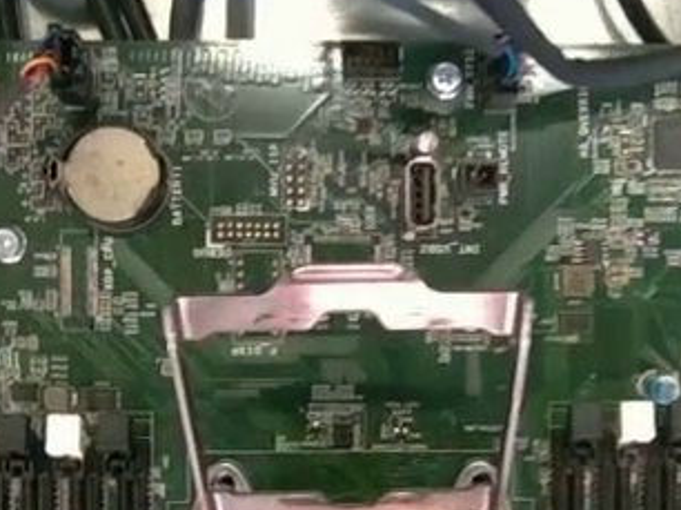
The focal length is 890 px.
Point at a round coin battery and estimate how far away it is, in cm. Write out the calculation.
Position in the image: (112, 172)
Endpoints: (79, 136), (144, 212)
Span in pixels = sqrt((144 - 79)^2 + (212 - 136)^2) = 100 px
Actual span ≈ 2.1 cm
Distance = focal length * actual span / span in pixels = 890 * 2.1 / 100 = 18.7 cm
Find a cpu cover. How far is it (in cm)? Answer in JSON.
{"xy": [348, 288], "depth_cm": 19.2}
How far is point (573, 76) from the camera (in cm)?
17.9
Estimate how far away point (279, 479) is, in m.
0.193
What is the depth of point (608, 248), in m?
0.194
